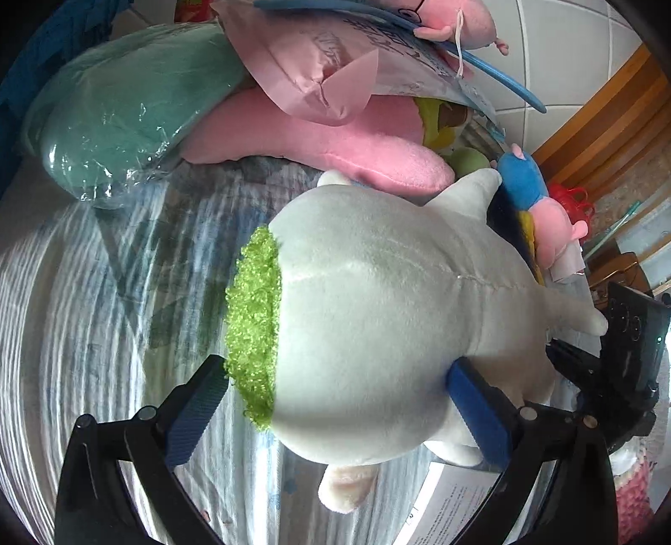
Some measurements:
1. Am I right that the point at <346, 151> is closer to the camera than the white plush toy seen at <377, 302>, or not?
no
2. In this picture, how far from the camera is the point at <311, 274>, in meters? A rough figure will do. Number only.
0.10
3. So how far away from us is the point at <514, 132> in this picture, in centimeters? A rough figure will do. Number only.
65
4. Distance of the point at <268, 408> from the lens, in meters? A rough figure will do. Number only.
0.09
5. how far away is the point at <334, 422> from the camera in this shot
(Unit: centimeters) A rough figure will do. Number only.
8
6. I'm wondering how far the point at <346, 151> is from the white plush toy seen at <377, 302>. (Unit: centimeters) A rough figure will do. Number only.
13
